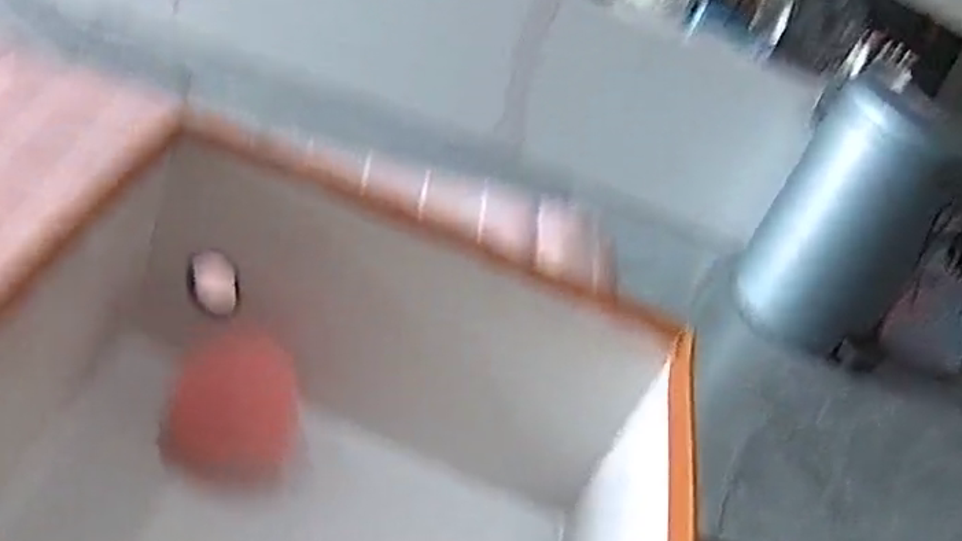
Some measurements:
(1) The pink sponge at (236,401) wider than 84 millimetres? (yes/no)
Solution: no
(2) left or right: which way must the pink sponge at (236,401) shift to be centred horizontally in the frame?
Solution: right
